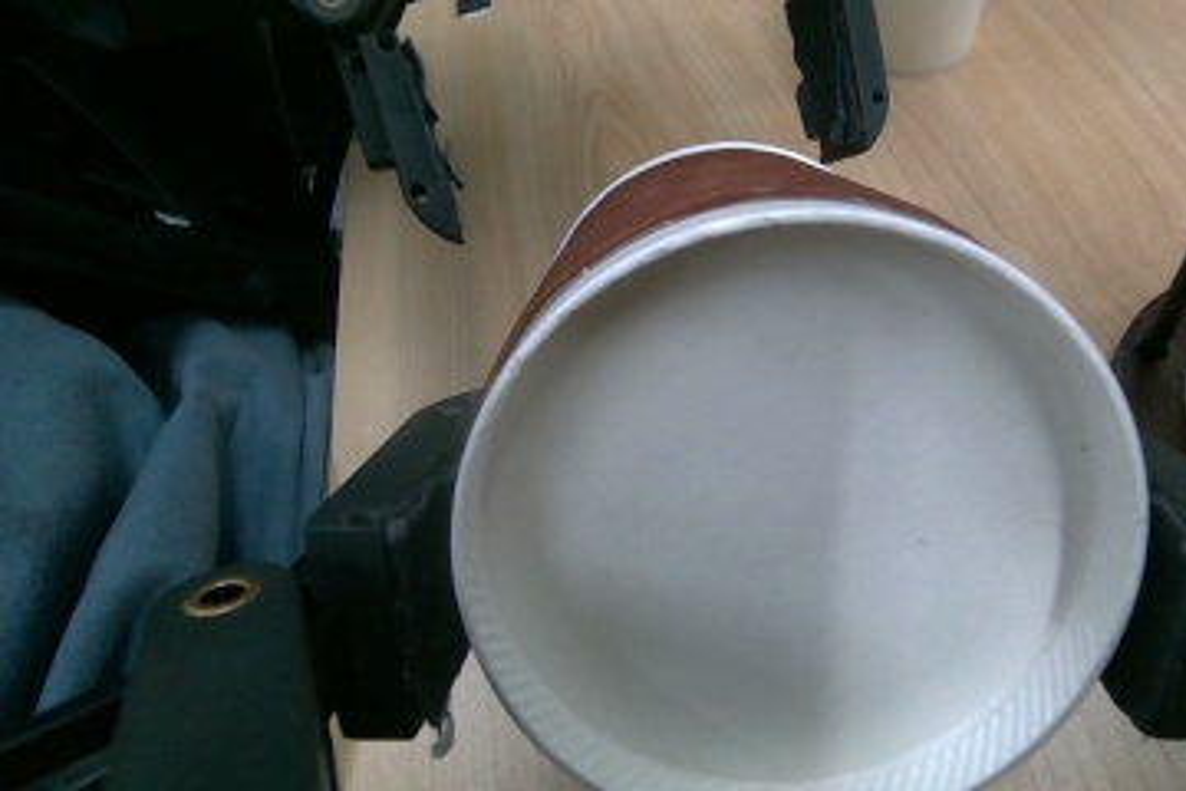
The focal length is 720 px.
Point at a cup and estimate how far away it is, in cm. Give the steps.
Position in the image: (798, 496)
Edge pixels: (459, 466), (1141, 466)
Span in the image = 1141 - 459 = 682 px
True span ≈ 6.5 cm
Depth = focal length · true span / span in the image = 720 · 6.5 / 682 = 6.9 cm
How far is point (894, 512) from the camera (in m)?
0.07
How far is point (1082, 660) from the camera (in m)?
0.07
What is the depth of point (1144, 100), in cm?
27.7
